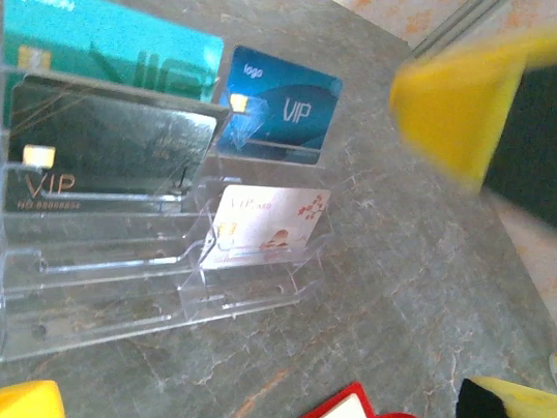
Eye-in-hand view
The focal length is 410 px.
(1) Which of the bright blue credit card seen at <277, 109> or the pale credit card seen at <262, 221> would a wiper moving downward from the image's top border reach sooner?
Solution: The bright blue credit card.
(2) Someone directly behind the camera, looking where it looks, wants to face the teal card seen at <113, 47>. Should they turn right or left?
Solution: Left.
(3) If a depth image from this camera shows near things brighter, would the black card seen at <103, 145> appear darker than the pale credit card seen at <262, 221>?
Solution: No.
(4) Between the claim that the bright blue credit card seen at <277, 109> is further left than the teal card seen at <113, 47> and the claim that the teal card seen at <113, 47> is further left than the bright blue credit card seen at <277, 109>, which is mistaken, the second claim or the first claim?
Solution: The first claim.
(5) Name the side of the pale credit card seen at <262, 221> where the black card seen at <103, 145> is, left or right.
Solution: Left.
